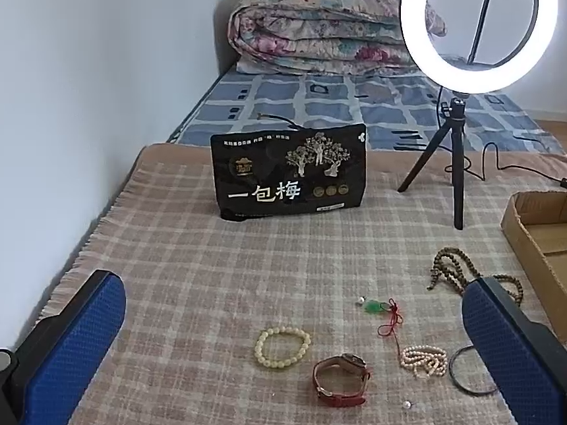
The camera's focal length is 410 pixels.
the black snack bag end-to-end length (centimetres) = 24
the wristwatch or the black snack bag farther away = black snack bag
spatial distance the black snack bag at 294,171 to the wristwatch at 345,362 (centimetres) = 31
